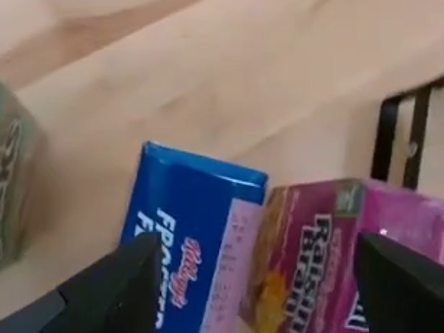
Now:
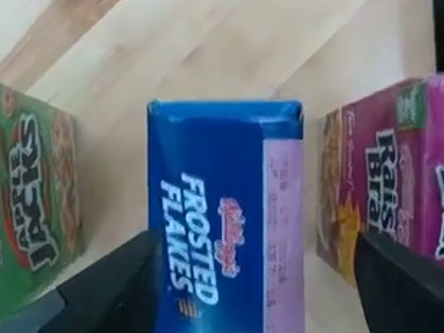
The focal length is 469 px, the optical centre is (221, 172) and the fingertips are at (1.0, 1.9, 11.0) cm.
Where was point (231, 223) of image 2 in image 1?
[189, 260]
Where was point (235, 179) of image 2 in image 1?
[202, 224]
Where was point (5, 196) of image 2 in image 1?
out of view
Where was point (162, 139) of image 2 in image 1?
[150, 176]
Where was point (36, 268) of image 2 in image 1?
out of view
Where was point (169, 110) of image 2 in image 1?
[160, 153]
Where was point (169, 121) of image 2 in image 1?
[159, 162]
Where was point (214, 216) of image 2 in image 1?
[176, 251]
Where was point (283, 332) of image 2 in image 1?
out of view
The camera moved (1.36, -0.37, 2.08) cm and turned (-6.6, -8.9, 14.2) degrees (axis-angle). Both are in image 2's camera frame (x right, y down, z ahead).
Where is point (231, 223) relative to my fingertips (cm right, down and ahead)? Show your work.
Match in image 1: (189, 260)
Lens distortion: small
With the camera's turn undone = (189, 260) rotated by (6.6, 8.9, -14.2) degrees = (277, 202)
Shift in x = 277 - 231 = 46 px
Pixels from centre = 277 - 221 = 56 px
Depth = (focal length * move right - pixels from centre * move ahead) / shift = (469 * 1.36 - 56 * 2.08) / 46 = (637.84 - 116.48) / 46 = 521.36 / 46 = 11.3 cm
Right of the camera = (x - centre x) * depth / focal length = (231 - 221) * 11.3 / 469 = 0.2 cm
Down from the camera = (y - centre y) * depth / focal length = (223 - 172) * 11.3 / 469 = 1.2 cm
Offset = (right, down, depth) - fingertips = (0.2, 1.2, 11.3) - (1.0, 1.9, 11.0) = (-0.8, -0.7, 0.3) cm
Between the fingers? maybe
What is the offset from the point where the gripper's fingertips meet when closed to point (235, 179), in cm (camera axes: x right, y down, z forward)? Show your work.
Match in image 1: (202, 224)
Lens distortion: small
With the camera's turn undone = (202, 224) rotated by (6.6, 8.9, -14.2) degrees = (281, 164)
Shift in x = 281 - 235 = 46 px
Pixels from centre = 281 - 221 = 60 px
Depth = (focal length * move right - pixels from centre * move ahead) / shift = (469 * 1.36 - 60 * 2.08) / 46 = (637.84 - 124.8) / 46 = 513.04 / 46 = 11.2 cm
Right of the camera = (x - centre x) * depth / focal length = (235 - 221) * 11.2 / 469 = 0.3 cm
Down from the camera = (y - centre y) * depth / focal length = (179 - 172) * 11.2 / 469 = 0.2 cm
Offset = (right, down, depth) - fingertips = (0.3, 0.2, 11.2) - (1.0, 1.9, 11.0) = (-0.7, -1.7, 0.2) cm
Between the fingers? maybe
